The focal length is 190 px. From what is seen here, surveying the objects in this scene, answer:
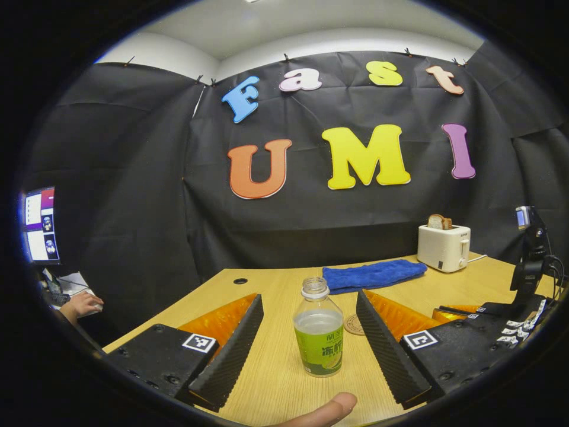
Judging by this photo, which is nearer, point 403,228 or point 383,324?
point 383,324

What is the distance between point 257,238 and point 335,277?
365mm

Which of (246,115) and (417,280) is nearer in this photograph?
(417,280)

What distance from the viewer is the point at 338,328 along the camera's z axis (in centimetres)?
14.4

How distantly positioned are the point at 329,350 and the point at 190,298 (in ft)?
1.646

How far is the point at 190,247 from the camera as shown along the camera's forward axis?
815 mm

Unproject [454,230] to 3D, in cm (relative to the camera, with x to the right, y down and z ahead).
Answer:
(51.8, 5.9, 40.4)

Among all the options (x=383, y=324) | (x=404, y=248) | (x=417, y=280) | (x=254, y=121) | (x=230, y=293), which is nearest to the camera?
(x=383, y=324)

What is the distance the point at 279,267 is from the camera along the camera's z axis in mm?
751

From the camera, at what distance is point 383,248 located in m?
0.648

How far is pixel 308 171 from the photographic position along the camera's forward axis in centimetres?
71.0

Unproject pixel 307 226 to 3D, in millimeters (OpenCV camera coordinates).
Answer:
(87, 54, 698)

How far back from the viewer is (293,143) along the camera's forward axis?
738mm

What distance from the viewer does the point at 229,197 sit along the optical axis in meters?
0.797

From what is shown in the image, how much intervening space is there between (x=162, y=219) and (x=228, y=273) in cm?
39.6

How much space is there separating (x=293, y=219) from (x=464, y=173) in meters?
0.761

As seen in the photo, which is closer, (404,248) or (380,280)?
(380,280)

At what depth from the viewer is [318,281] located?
6.59 inches

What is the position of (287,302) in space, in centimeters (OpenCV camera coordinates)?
(0.1, 26.0, 43.9)

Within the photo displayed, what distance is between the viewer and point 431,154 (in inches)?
22.61

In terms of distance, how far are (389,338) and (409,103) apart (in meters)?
0.999

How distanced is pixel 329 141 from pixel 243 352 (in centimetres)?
75.9

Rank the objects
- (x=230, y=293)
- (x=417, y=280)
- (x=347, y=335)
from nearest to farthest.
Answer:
(x=347, y=335) < (x=417, y=280) < (x=230, y=293)
